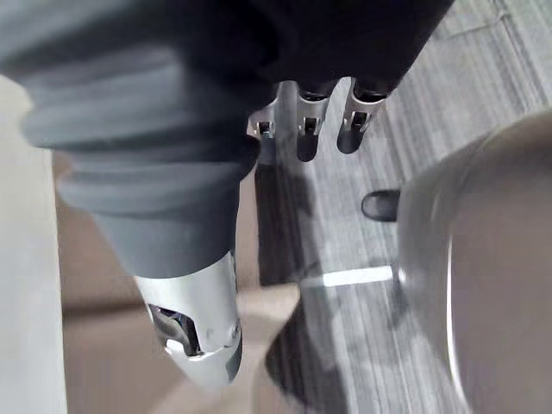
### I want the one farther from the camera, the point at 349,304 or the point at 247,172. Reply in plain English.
That's the point at 349,304.

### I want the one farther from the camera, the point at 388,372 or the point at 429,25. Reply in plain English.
That's the point at 388,372.

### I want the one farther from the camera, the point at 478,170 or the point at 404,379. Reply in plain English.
That's the point at 404,379.

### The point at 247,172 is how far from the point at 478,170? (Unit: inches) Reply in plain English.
Roughly 4.8 inches.

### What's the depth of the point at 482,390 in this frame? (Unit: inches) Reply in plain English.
6.2 inches or so.

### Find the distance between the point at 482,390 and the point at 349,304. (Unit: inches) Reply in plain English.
I get 17.7 inches.

